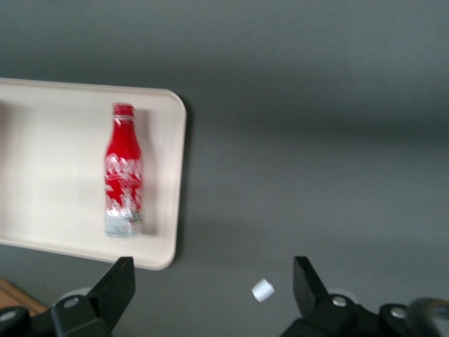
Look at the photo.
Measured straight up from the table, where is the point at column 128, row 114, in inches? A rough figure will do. 1 in
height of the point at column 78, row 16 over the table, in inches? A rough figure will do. 0 in
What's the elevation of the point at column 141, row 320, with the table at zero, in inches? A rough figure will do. 0 in
